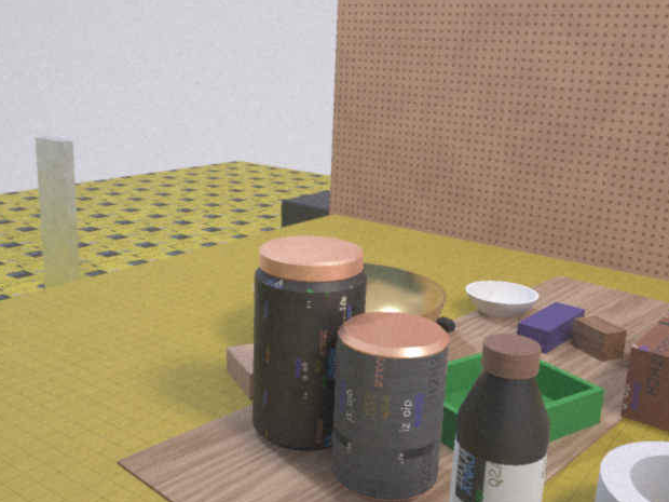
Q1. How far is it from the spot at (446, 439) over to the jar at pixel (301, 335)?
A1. ~14.4 cm

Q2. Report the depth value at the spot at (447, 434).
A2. ~56.1 cm

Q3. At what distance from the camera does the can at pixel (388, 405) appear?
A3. ~46.6 cm

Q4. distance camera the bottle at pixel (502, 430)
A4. ~38.1 cm

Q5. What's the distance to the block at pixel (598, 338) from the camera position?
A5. ~73.3 cm

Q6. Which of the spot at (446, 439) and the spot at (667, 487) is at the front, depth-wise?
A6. The spot at (667, 487)

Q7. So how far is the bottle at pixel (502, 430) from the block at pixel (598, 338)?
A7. ~39.3 cm

